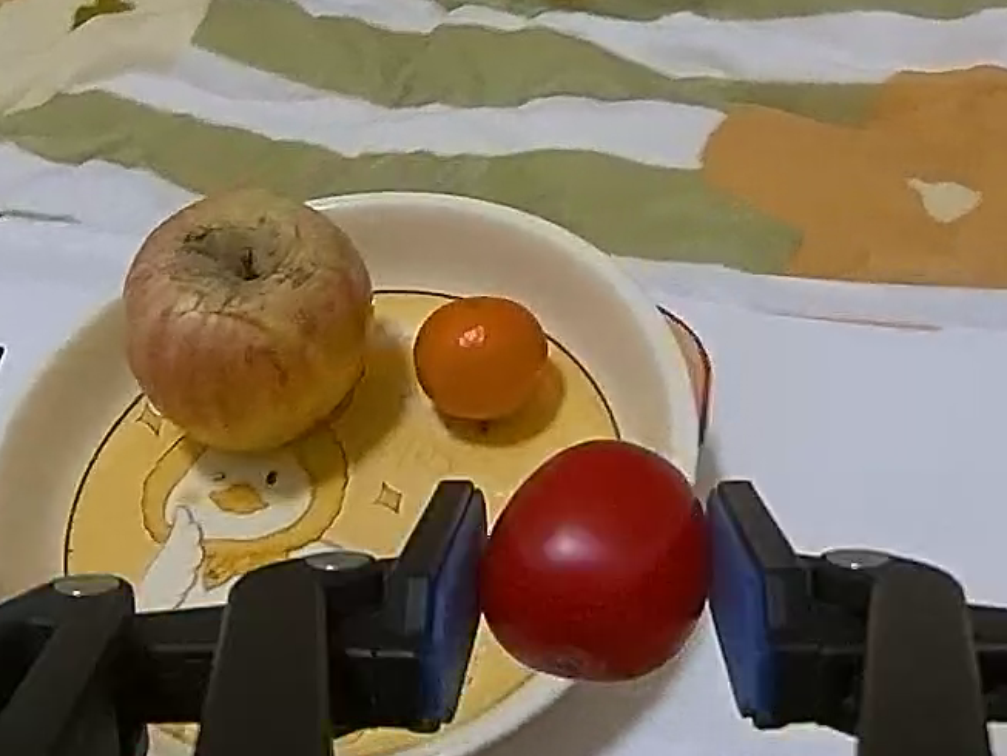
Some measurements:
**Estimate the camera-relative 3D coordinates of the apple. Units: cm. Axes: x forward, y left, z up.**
(28.2, 8.4, -2.0)

